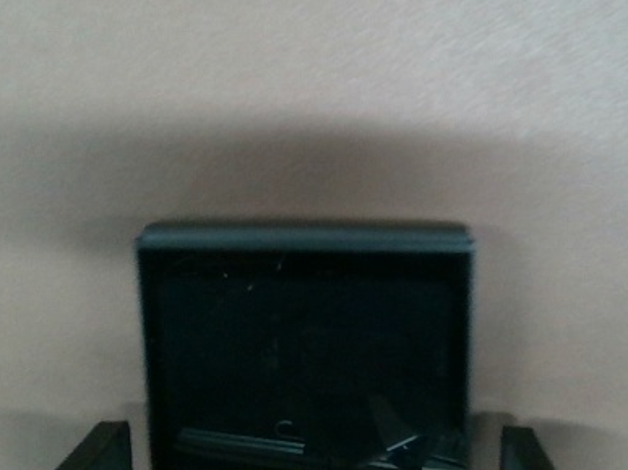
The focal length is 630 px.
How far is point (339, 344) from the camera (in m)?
0.132
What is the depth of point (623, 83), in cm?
13.7
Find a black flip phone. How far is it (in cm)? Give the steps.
Position in the image: (305, 346)
Endpoints: (150, 404), (466, 404)
Span in the image = 466 - 150 = 316 px
True span ~ 6.8 cm
Distance = focal length * true span / span in the image = 630 * 6.8 / 316 = 13.6 cm
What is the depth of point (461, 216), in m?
0.143
